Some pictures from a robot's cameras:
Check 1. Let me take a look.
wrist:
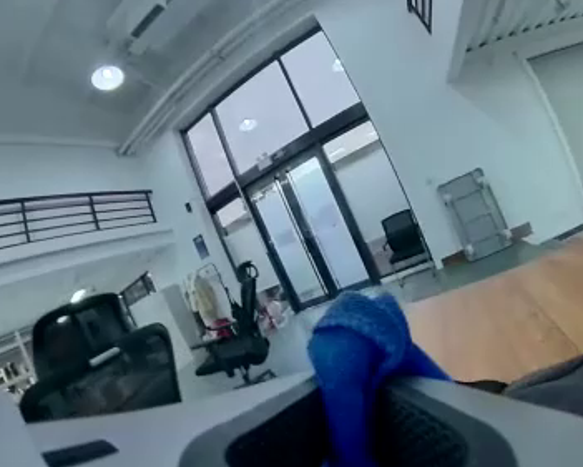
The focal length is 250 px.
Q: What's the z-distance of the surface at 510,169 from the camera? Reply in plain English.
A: Along the camera's viewing axis, the surface at 510,169 is 2.47 m out.
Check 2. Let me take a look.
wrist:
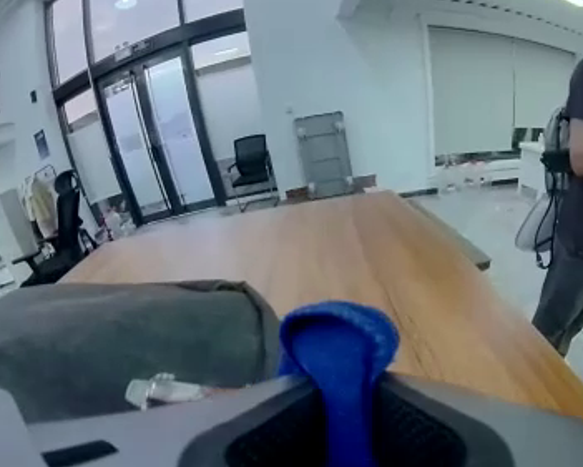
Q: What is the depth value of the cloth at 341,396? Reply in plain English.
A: In this image, the depth of the cloth at 341,396 is roughly 0.09 m.
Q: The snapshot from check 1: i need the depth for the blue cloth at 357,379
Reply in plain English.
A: The blue cloth at 357,379 appears at a camera distance of 0.08 m.
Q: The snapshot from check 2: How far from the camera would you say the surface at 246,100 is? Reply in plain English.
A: Seen from the camera, the surface at 246,100 lies at a depth of 3.56 m.
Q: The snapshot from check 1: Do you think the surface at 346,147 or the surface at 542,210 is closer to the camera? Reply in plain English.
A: Out of the surface at 346,147 and the surface at 542,210, closest to the camera is the surface at 542,210.
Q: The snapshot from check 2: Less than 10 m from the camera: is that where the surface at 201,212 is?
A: Yes.
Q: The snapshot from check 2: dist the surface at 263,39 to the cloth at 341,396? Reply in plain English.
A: The Euclidean distance from the surface at 263,39 to the cloth at 341,396 measures 3.93 m.
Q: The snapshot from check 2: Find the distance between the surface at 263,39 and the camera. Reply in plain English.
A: The camera is separated from the surface at 263,39 by 2.95 m.
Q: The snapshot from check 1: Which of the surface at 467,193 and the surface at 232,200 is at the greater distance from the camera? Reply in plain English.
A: Given the surface at 467,193 and the surface at 232,200, the farther one from the lens is the surface at 232,200.
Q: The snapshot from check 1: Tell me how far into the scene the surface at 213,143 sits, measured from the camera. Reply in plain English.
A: Looking through the camera, the surface at 213,143 is about 5.14 m away.
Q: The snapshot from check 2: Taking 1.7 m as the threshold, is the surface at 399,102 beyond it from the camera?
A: Yes.
